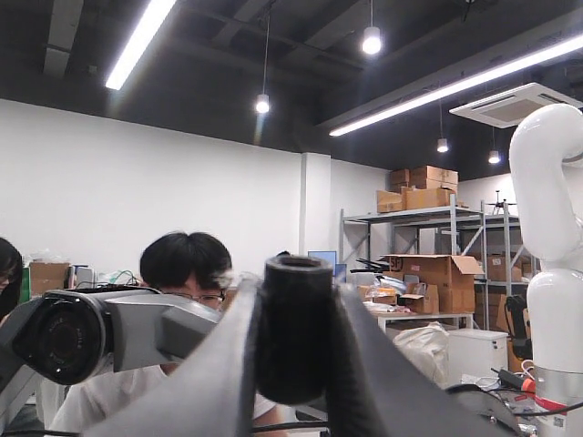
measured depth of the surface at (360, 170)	203.8 inches
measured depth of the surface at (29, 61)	140.5 inches
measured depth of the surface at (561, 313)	28.2 inches
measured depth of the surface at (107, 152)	146.1 inches
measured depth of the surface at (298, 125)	191.6 inches
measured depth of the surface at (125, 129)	151.3 inches
